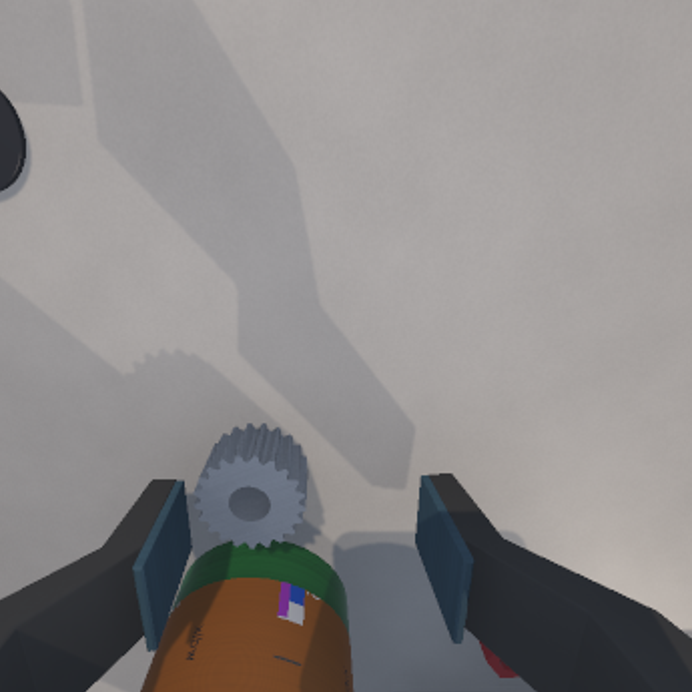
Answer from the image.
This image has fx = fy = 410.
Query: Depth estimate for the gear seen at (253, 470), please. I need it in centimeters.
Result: 9.5
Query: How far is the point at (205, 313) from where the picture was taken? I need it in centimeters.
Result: 10.0
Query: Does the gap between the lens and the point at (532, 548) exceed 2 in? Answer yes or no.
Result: yes
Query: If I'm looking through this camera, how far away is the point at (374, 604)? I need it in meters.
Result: 0.132
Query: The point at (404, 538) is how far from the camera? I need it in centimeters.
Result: 12.4
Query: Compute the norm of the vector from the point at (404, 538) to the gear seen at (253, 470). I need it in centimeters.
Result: 5.7
